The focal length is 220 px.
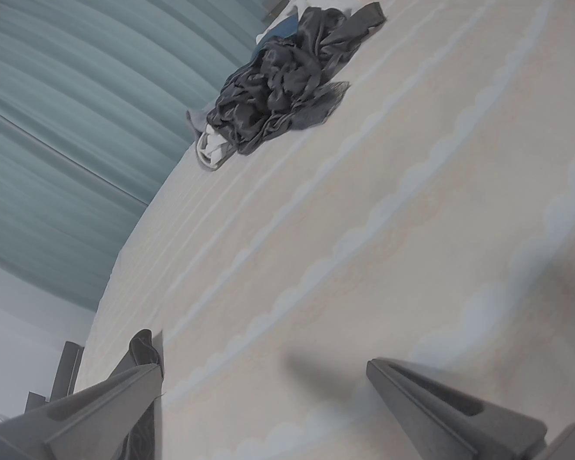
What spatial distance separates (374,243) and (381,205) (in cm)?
2.6

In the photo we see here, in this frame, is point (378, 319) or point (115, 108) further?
point (115, 108)

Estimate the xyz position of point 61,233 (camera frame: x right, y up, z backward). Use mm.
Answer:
(-1906, 23, -1342)

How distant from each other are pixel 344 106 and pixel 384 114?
65mm

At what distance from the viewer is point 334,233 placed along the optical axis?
0.147 m

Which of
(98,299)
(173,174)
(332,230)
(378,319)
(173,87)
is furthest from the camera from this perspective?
(98,299)

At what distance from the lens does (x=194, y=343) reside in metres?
0.185

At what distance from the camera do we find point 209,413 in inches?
4.96

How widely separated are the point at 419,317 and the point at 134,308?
1.670 ft

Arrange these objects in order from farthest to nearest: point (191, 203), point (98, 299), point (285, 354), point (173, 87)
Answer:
1. point (98, 299)
2. point (173, 87)
3. point (191, 203)
4. point (285, 354)

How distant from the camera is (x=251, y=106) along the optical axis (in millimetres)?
309

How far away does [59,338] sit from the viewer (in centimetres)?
138.6

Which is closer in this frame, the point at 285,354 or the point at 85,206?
the point at 285,354

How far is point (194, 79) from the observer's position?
48.47 inches

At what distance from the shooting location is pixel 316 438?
80 mm

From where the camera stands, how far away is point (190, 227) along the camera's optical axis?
36.7 cm

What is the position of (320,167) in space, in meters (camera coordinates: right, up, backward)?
(0.030, 0.055, -0.196)

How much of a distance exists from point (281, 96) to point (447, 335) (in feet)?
0.981

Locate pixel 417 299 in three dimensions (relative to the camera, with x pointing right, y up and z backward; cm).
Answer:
(5.9, -3.0, -9.2)

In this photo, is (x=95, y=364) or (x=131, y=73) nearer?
(x=95, y=364)

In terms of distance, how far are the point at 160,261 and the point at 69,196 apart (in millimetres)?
1678

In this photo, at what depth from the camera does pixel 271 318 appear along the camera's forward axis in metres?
0.143

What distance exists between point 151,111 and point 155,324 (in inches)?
59.18
